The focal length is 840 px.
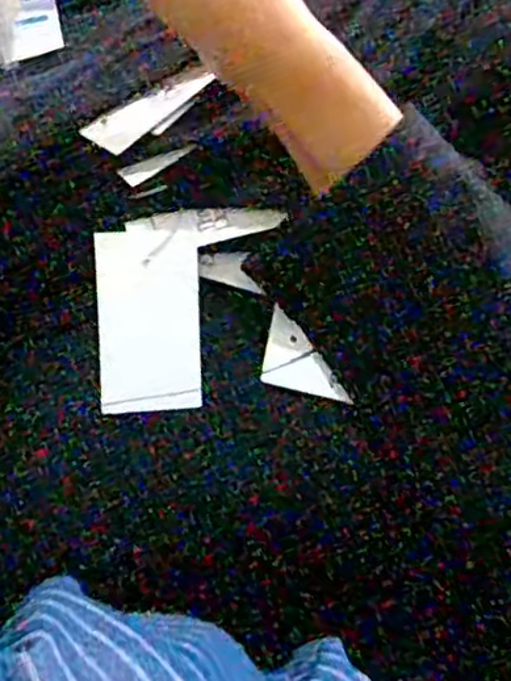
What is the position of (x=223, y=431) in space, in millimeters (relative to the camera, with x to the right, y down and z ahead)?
(-15, 41, 381)

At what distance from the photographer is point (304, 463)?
381mm

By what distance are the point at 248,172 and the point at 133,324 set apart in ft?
0.285

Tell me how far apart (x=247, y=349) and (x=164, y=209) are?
0.074m

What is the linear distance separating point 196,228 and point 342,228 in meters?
0.066

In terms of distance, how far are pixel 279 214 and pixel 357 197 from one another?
3.6cm

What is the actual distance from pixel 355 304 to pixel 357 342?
0.017 meters

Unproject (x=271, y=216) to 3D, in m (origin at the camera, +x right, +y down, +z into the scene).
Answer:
(0.007, -0.057, 0.383)

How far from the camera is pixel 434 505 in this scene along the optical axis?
37.1 cm

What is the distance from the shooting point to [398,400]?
380mm

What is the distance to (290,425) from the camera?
382 millimetres

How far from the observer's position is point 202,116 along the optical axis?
37.3 centimetres

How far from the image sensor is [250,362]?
1.259ft

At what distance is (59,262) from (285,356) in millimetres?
111

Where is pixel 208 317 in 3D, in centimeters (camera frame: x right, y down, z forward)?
(-2.2, -1.1, 38.4)

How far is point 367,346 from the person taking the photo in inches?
15.06

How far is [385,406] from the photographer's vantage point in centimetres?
38.0

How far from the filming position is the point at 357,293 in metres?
0.383
